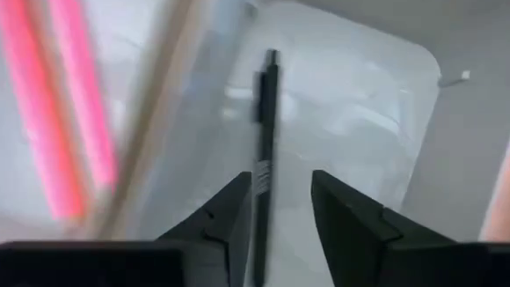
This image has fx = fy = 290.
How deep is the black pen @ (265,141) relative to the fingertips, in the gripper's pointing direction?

It's 6.5 cm.

